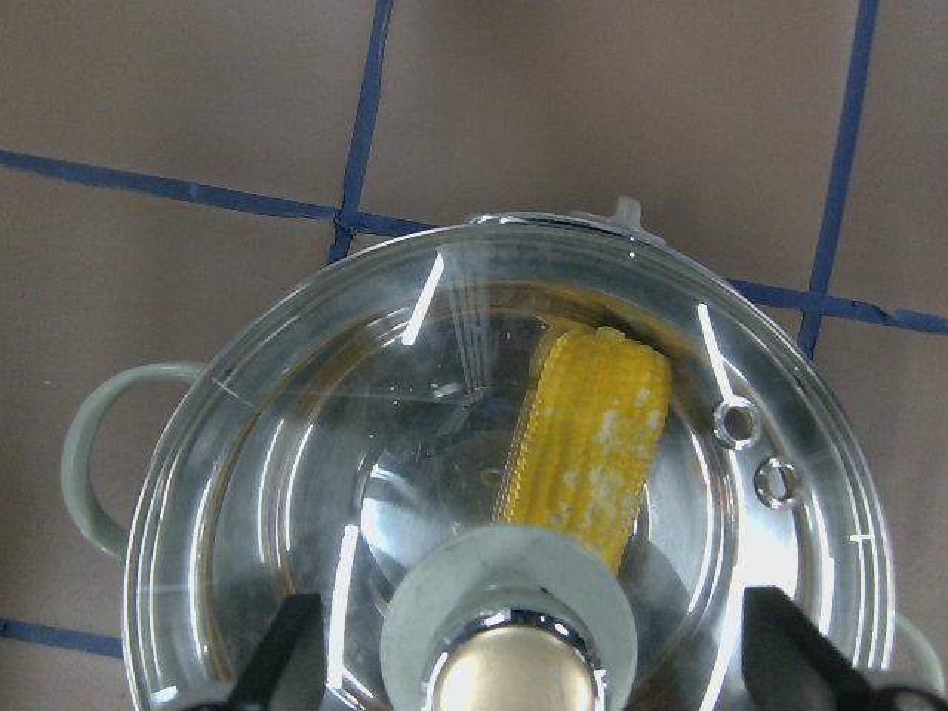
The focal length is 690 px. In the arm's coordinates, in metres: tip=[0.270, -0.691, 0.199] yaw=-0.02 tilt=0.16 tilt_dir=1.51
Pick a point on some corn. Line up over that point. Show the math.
Corn: at (587, 437)
Spot straight below the gripper: (527, 603)
Offset right in the picture ≈ 0.030 m
Offset up in the picture ≈ 0.031 m
Picture right, in the arm's axes = (cos(yaw), sin(yaw)) = (cos(-0.02), sin(-0.02)) = (1.000, -0.020)
Picture up, in the arm's axes = (-sin(yaw), cos(yaw)) = (0.020, 1.000)
Move = offset right × picture right + offset up × picture up = 0.030 × (1.000, -0.020) + 0.031 × (0.020, 1.000) = (0.031, 0.030) m
Target = tip + move = (0.270, -0.691) + (0.031, 0.030) = (0.301, -0.661) m
Distance to move = √(0.031² + 0.030²) = 0.043 m
Already lined up (within 0.02 m)? 0.043 ≥ 0.02, so no
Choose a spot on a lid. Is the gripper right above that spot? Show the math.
Lid: at (336, 445)
Spot straight below the gripper: (527, 603)
Offset right in the picture ≈ -0.067 m
Offset up in the picture ≈ 0.029 m
Picture right, in the arm's axes = (cos(yaw), sin(yaw)) = (cos(-0.02), sin(-0.02)) = (1.000, -0.020)
Picture up, in the arm's axes = (-sin(yaw), cos(yaw)) = (0.020, 1.000)
Move = offset right × picture right + offset up × picture up = -0.067 × (1.000, -0.020) + 0.029 × (0.020, 1.000) = (-0.066, 0.030) m
Target = tip + move = (0.270, -0.691) + (-0.066, 0.030) = (0.204, -0.661) m
Distance to move = √((-0.066)² + 0.030²) = 0.072 m
Lined up (within 0.02 m)? 0.072 ≥ 0.02, so no
